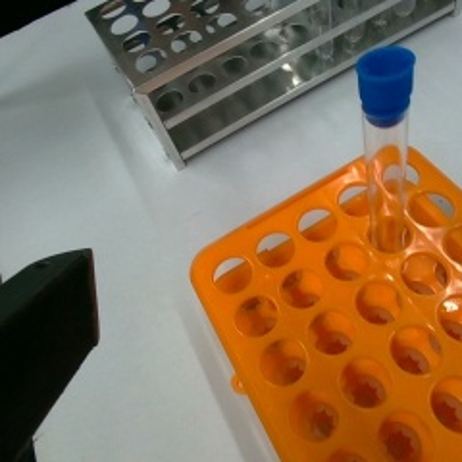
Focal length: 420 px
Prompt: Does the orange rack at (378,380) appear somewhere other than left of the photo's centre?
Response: yes

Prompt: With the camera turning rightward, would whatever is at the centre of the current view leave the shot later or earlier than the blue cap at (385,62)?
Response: earlier

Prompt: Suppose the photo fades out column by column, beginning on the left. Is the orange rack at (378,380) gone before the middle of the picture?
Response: no

